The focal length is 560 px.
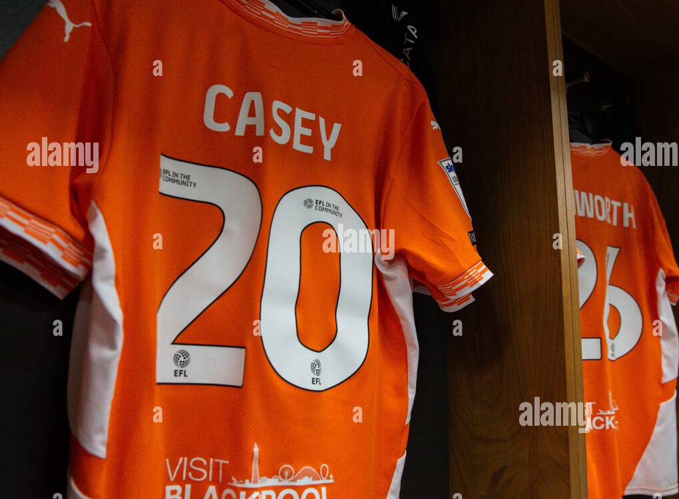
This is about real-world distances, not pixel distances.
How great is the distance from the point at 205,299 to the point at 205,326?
0.12 ft

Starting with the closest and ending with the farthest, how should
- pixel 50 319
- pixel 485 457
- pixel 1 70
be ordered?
pixel 1 70 → pixel 50 319 → pixel 485 457

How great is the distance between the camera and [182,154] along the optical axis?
0.76 metres

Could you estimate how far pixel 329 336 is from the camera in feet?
2.75

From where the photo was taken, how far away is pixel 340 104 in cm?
92

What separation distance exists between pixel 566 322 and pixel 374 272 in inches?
15.5

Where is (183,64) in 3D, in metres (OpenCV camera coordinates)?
(-0.21, -0.25, 0.78)

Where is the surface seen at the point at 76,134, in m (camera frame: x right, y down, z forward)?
(-0.32, -0.14, 0.69)

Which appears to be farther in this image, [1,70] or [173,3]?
[173,3]

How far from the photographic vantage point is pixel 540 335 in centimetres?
105

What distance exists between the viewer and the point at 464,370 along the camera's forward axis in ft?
3.90

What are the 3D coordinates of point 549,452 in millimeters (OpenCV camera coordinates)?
(389, 375, 1006)

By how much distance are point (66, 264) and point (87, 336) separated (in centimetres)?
9

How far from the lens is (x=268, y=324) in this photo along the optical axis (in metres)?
0.78

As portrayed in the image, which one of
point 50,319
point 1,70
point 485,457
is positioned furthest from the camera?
point 485,457

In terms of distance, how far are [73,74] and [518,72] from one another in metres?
0.85

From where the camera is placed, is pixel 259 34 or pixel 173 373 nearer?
pixel 173 373

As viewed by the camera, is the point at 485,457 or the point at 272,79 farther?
the point at 485,457

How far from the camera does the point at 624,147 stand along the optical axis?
1.60 metres

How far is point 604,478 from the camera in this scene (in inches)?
48.5

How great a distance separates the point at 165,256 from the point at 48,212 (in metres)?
0.15

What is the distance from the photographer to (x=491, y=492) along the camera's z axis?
1093 millimetres

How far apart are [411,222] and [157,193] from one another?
409 mm
